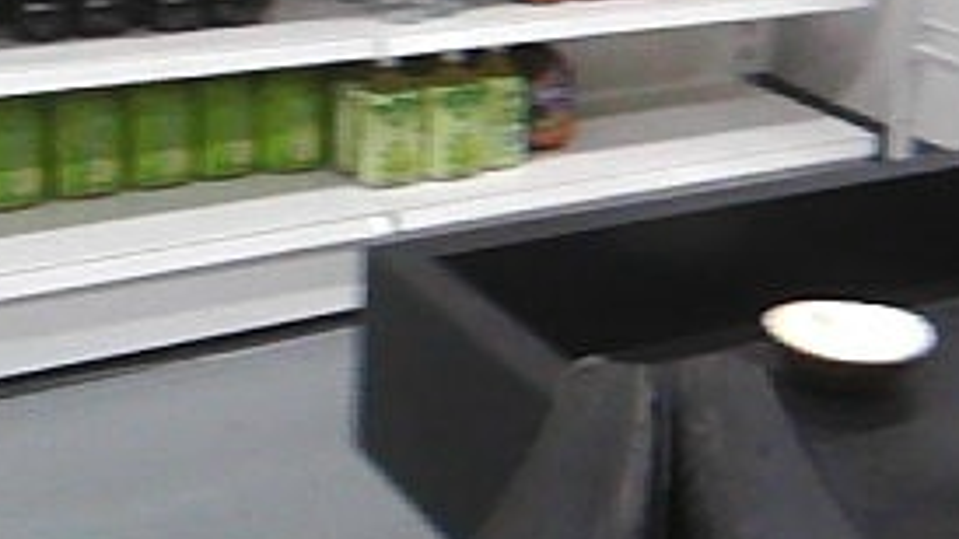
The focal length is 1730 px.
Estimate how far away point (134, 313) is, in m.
2.399
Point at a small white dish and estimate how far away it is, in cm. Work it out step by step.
Location: (848, 337)
Edges: (771, 337), (936, 337)
Apparent size = 936 - 771 = 165 px
Physical size ≈ 8.0 cm
Depth = focal length * physical size / apparent size = 1730 * 8.0 / 165 = 83.9 cm
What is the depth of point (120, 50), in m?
2.426
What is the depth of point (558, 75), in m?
2.837
